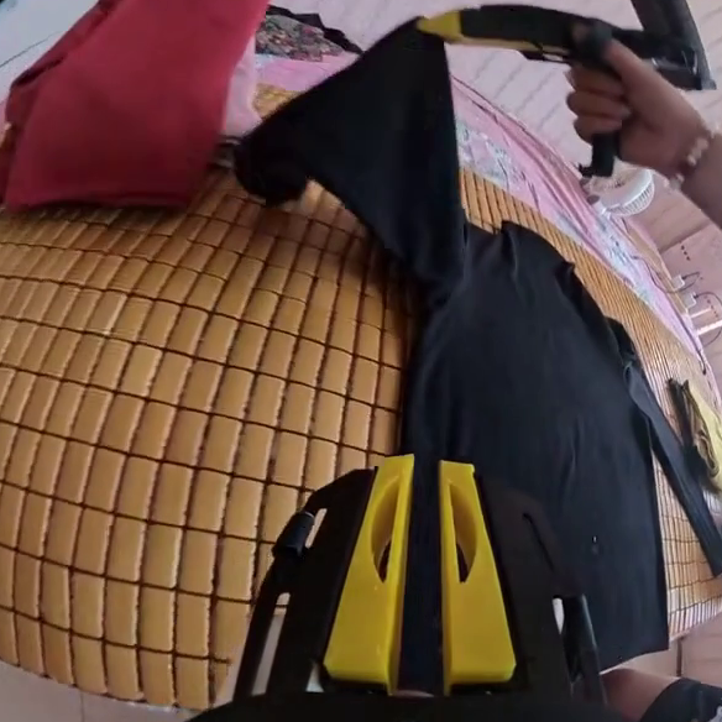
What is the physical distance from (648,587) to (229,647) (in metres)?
0.498

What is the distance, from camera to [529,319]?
450 millimetres

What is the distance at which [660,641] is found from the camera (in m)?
0.241

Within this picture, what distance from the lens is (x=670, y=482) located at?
42.9 cm

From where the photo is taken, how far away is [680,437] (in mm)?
526

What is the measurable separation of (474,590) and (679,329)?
4.543 ft

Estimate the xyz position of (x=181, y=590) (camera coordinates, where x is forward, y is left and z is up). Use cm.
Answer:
(17.2, 12.0, -13.0)

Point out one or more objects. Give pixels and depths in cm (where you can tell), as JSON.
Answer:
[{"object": "bamboo mat", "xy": [103, 373]}, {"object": "folded red cloth", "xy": [127, 87]}, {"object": "black long sleeve", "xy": [522, 397], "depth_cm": 35.9}]

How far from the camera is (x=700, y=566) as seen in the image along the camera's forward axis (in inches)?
14.39

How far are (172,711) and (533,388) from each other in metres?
0.458

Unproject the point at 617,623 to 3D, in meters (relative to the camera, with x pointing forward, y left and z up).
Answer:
(0.242, -0.289, -0.286)

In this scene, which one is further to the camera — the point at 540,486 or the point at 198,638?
the point at 540,486

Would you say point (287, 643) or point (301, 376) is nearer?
point (287, 643)

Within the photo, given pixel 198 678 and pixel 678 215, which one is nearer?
pixel 198 678

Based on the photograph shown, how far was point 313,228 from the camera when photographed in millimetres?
381

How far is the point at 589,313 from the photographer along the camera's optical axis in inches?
20.73

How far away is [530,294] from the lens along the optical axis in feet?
1.601

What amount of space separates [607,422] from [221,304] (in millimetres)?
495
